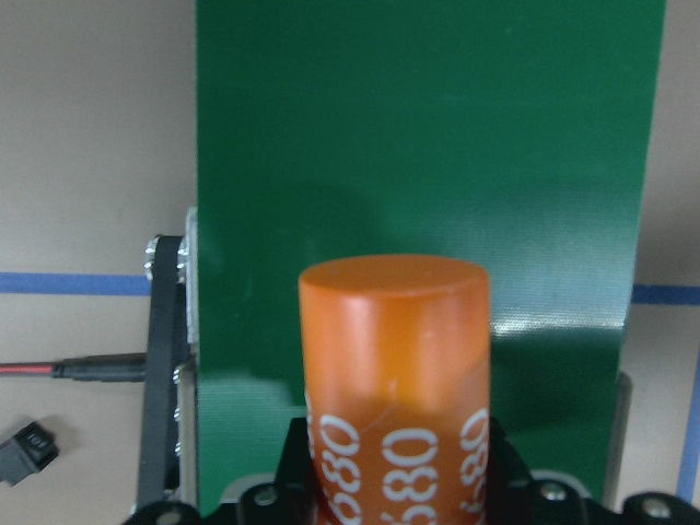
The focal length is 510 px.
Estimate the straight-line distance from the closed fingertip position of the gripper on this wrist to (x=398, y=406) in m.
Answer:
0.059

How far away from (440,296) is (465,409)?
0.027 meters

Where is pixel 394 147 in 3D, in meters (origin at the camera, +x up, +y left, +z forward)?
(0.037, -0.013, 0.164)

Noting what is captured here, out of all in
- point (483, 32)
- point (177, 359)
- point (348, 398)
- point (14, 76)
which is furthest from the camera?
point (14, 76)

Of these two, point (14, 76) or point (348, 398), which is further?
point (14, 76)

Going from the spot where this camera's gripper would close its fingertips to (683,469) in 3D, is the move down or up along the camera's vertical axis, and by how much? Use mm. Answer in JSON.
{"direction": "down", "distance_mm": 54}

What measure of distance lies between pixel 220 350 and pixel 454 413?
91 millimetres

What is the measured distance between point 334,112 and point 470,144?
0.046 metres

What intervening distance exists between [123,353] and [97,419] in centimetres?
3.7

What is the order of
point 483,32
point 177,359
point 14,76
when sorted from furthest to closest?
1. point 14,76
2. point 177,359
3. point 483,32

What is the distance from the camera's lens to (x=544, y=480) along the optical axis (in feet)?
0.376

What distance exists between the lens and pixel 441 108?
0.163 meters

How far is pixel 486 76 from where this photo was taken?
16.2 cm

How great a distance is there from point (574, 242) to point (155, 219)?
7.08 inches

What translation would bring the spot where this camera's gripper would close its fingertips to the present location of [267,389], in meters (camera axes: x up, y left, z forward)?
(0.014, 0.042, 0.015)

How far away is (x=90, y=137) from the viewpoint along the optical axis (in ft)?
0.752

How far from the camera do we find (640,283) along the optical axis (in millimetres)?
252

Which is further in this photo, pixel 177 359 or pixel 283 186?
pixel 177 359

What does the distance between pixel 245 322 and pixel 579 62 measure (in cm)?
13.8

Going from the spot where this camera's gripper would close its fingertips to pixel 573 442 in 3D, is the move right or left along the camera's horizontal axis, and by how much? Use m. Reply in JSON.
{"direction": "right", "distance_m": 0.067}

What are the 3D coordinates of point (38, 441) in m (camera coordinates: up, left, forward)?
(-0.088, 0.154, 0.245)

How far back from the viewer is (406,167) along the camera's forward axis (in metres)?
0.165

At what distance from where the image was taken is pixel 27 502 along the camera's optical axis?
10.08 inches

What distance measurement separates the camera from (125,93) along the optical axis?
8.93 inches

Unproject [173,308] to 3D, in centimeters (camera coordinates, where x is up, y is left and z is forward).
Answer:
(-1.8, 6.9, 19.2)

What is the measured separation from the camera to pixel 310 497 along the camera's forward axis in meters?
0.125

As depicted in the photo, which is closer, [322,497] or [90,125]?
[322,497]
